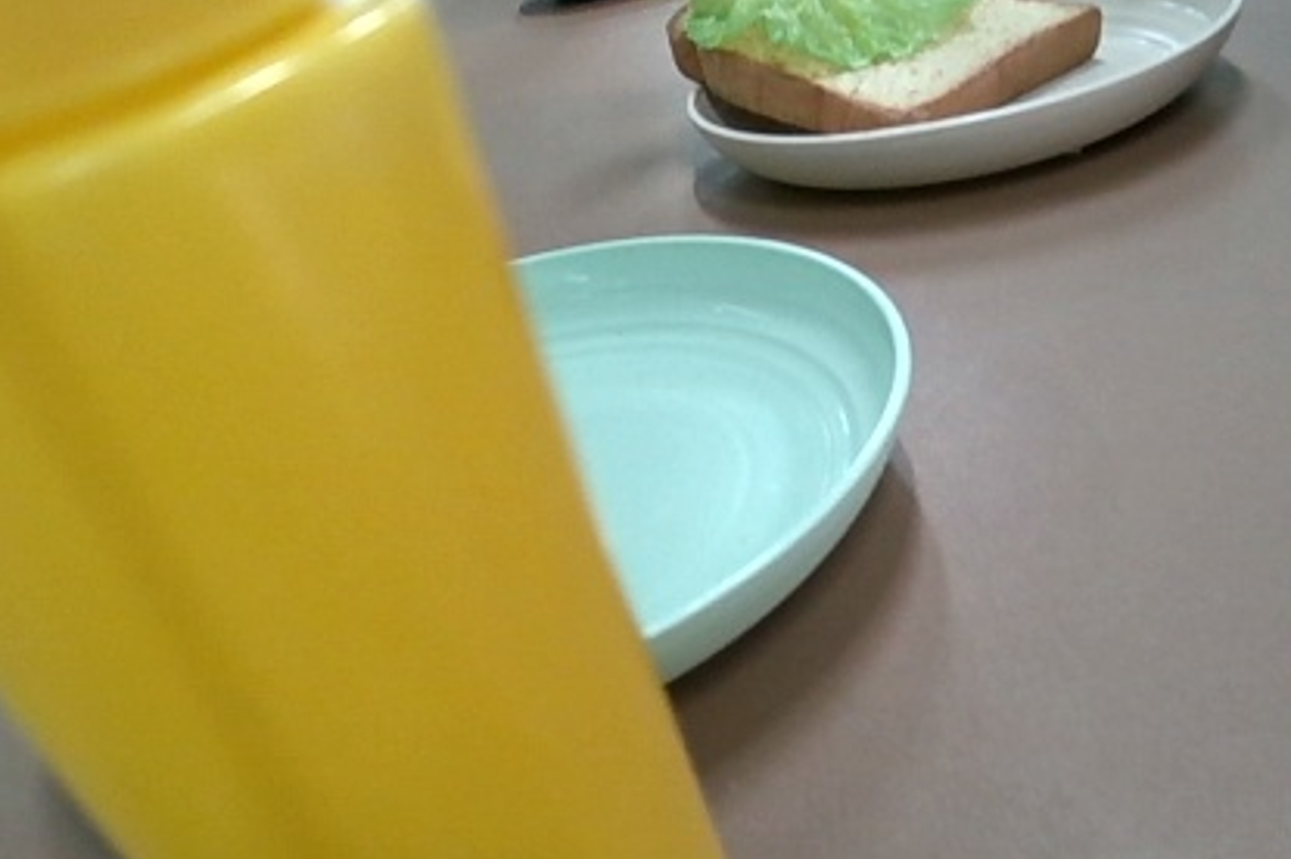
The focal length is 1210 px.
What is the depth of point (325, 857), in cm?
8.3
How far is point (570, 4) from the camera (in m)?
0.816
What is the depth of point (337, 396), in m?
0.070
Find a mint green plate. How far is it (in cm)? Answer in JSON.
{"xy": [726, 368], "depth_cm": 30.4}
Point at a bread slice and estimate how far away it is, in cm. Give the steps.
Position in the image: (1015, 42)
Edges: (687, 76), (1094, 51)
Size in the image = √((1094 - 687)² + (76 - 51)²) = 408 px
Physical size ≈ 15.3 cm
Distance from the camera = focal length × physical size / size in the image = 1210 × 15.3 / 408 = 45.4 cm
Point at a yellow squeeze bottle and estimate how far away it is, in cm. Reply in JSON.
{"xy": [122, 297], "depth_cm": 6.0}
